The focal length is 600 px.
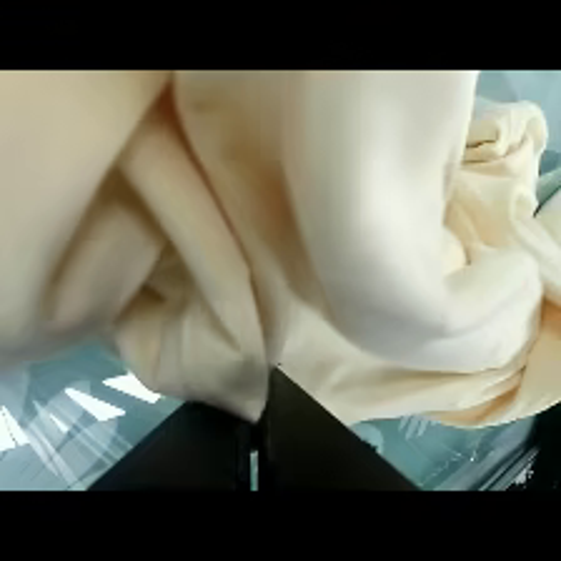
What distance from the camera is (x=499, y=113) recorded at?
0.271m

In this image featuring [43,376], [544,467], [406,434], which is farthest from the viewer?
[544,467]

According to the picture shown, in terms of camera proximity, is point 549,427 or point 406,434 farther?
point 549,427

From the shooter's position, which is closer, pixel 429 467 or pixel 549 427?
pixel 429 467

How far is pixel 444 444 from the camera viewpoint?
44.6 cm

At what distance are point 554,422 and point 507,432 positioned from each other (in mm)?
143

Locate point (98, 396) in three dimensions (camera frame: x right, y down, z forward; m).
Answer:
(-0.048, 0.031, 0.176)

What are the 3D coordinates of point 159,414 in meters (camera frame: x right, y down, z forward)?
(-0.034, 0.041, 0.198)

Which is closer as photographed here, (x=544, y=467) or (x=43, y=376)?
(x=43, y=376)

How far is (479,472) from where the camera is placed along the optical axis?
0.553 m

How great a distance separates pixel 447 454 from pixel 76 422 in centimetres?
35.6

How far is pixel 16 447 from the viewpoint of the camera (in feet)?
0.525

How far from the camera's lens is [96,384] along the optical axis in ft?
0.571

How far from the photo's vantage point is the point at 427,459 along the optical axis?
1.394 feet

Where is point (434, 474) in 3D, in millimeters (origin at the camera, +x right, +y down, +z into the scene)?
(129, 138, 450)

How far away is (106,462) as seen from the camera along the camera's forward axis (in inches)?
7.36

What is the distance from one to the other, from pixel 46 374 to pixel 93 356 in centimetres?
1.4

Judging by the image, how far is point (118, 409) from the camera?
7.25 inches

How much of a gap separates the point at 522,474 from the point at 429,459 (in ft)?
0.932

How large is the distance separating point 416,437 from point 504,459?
0.924 ft

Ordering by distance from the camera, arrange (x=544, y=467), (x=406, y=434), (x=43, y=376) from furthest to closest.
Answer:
(x=544, y=467), (x=406, y=434), (x=43, y=376)

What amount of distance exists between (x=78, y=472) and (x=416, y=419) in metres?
0.256

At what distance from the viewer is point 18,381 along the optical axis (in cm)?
15.4
